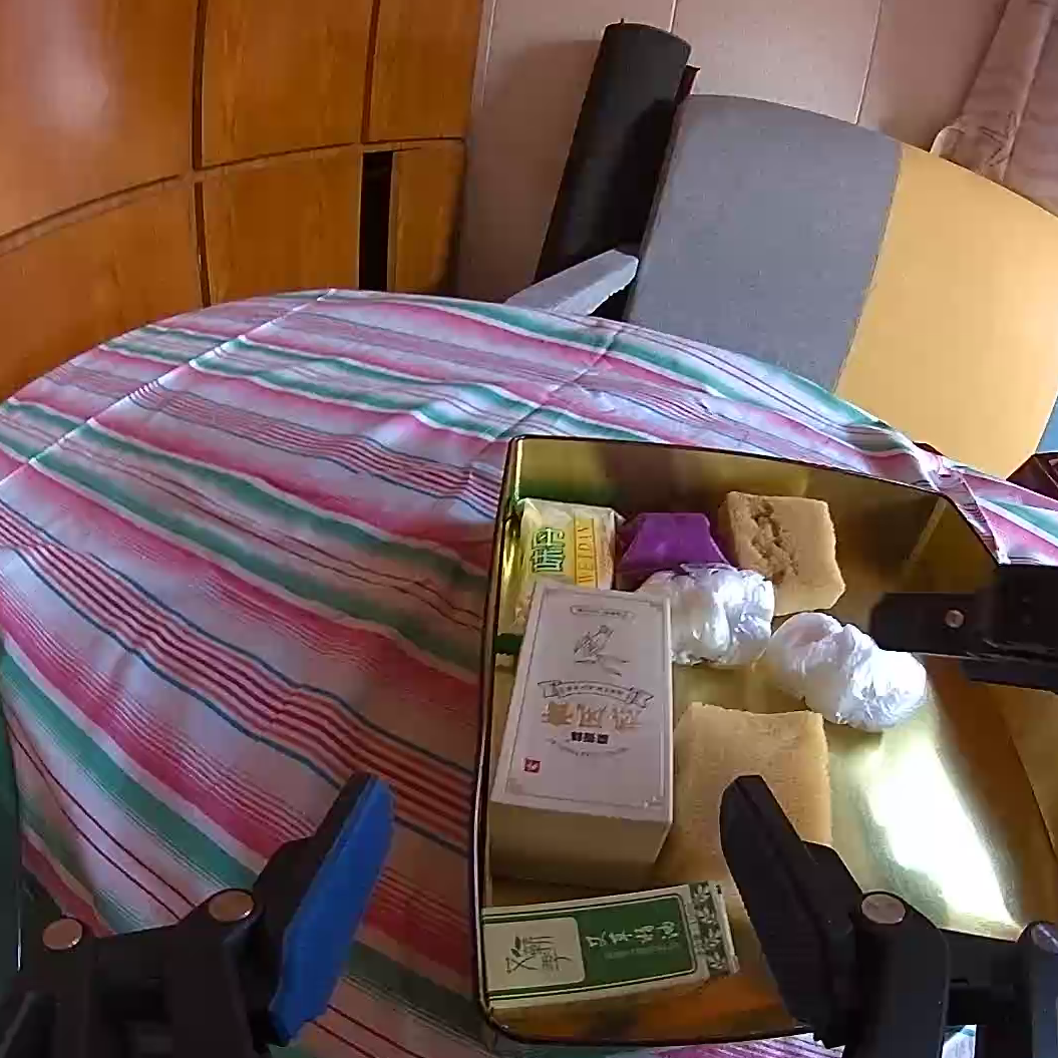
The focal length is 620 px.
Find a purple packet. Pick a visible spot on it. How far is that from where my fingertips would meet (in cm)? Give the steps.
Where the fingertips would meet: at (551, 780), depth ≈ 13.1 cm
Purple packet: at (669, 546), depth ≈ 28.5 cm
Ahead = object depth - fingertip depth = 28.5 - 13.1 = 15.4 cm
Right of the fingertips ≈ 5.5 cm
Down from the fingertips ≈ -6.9 cm
Total distance = √(ahead² + right² + down²) = √(15.4² + 5.5² + (-6.9)²) = 17.7 cm
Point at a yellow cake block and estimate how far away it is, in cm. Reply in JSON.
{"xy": [768, 744], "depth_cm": 20.2}
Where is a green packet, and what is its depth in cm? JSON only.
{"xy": [609, 947], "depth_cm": 15.3}
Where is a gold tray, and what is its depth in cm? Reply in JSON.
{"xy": [960, 801], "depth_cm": 23.4}
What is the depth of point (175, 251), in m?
0.59
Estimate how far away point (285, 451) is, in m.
0.37
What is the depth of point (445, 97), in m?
0.91
